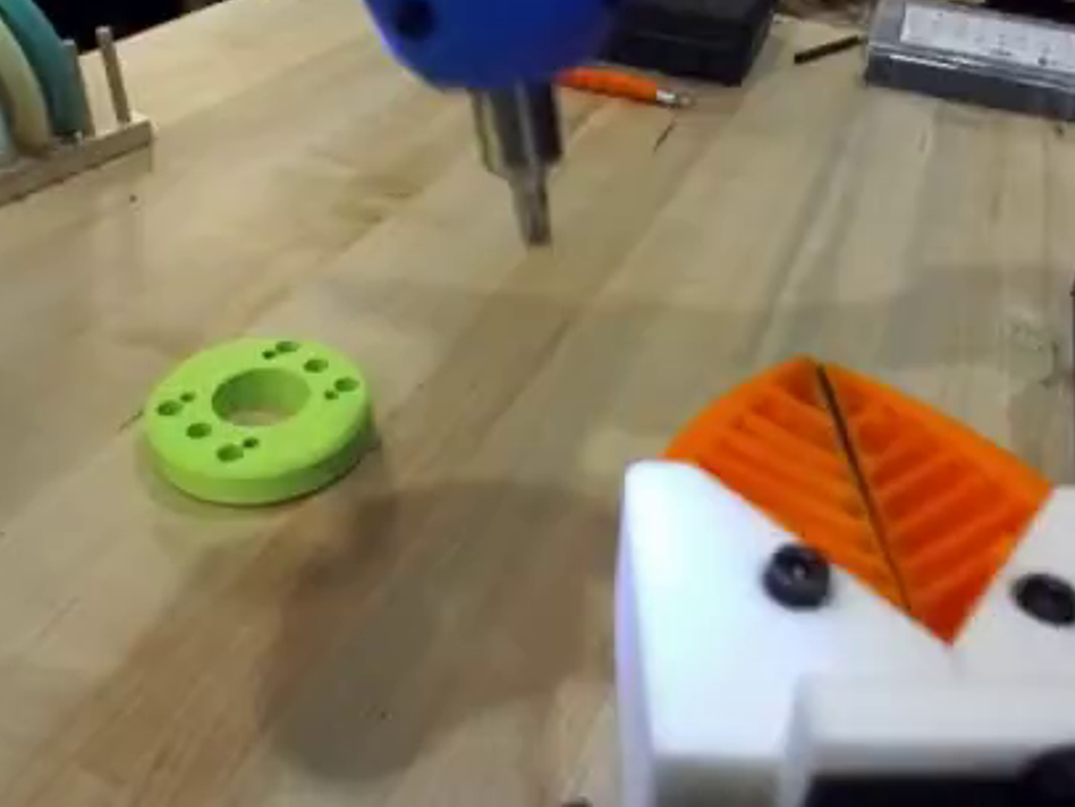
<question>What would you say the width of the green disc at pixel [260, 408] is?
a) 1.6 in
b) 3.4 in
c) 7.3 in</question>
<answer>b</answer>
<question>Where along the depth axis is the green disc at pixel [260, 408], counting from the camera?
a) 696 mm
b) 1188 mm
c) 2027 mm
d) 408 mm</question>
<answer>d</answer>
